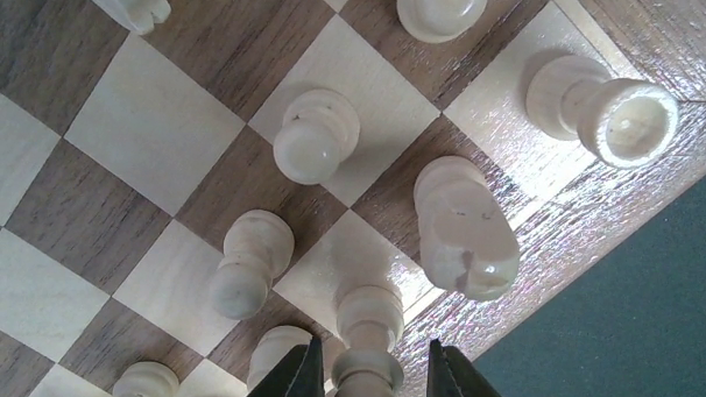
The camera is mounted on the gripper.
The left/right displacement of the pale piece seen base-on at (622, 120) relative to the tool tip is 37 millimeters right.
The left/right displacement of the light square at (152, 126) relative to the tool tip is 50 millimeters left.
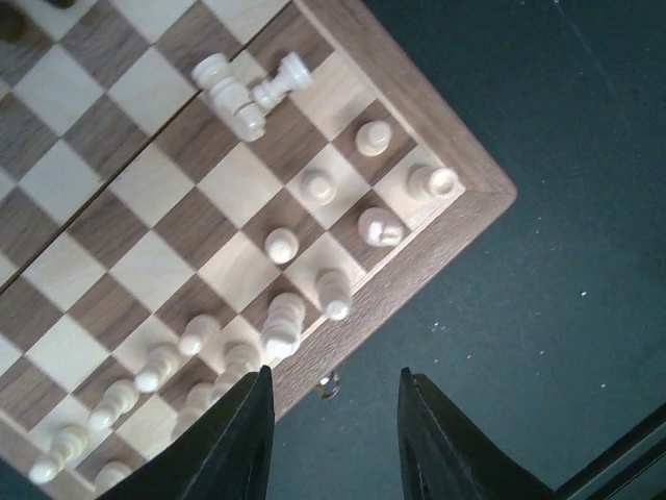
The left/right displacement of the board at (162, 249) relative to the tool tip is 86 millimeters left.
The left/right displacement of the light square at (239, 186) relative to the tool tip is 48 millimeters left.
